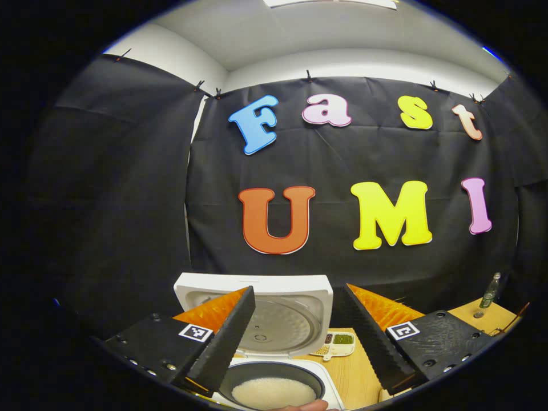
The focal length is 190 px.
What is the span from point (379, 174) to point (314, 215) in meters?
0.335

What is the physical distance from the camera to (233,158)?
2.572 ft

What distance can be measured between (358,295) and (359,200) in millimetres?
618

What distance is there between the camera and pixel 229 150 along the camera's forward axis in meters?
0.793

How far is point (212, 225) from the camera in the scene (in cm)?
76.6

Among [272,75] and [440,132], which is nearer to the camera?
[440,132]

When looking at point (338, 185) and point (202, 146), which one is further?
point (202, 146)

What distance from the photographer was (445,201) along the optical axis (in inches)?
20.59

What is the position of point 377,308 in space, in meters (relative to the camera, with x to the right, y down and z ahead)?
(0.065, 0.079, 0.087)

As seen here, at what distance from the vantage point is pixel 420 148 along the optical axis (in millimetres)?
577

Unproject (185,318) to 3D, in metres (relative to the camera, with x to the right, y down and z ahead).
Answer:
(-0.060, 0.078, 0.082)

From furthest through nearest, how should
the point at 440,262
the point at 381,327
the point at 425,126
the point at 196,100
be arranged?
the point at 196,100, the point at 425,126, the point at 440,262, the point at 381,327

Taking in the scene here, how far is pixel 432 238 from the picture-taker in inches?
20.70

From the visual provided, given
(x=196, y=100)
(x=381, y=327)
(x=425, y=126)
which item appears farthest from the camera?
(x=196, y=100)

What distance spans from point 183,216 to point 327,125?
77.5 cm

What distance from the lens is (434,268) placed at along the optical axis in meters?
0.497

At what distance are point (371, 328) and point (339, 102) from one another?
930mm

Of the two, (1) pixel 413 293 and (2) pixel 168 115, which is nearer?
(1) pixel 413 293

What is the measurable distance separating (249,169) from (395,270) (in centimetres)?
78.1

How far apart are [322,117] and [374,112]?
26.0cm

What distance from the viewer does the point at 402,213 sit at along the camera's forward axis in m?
0.595

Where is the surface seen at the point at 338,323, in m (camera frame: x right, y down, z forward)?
(0.243, 0.562, 0.570)

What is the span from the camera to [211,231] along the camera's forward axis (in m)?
0.764
